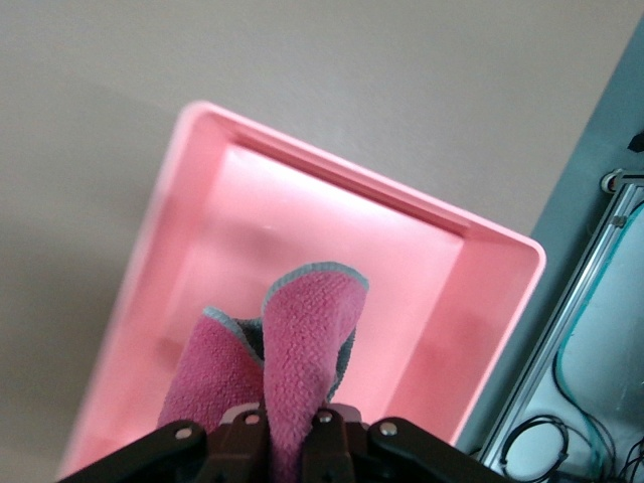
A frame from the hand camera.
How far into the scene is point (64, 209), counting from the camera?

approximately 32.2 centimetres

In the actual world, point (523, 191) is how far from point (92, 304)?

approximately 39.4 centimetres

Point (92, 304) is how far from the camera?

approximately 33.6 centimetres

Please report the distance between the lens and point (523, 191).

approximately 34.8 centimetres

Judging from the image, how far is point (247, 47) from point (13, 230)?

approximately 24.6 centimetres

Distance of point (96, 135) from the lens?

approximately 31.4 centimetres

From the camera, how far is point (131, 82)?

approximately 30.9 centimetres

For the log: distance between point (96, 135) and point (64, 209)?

approximately 6.8 centimetres

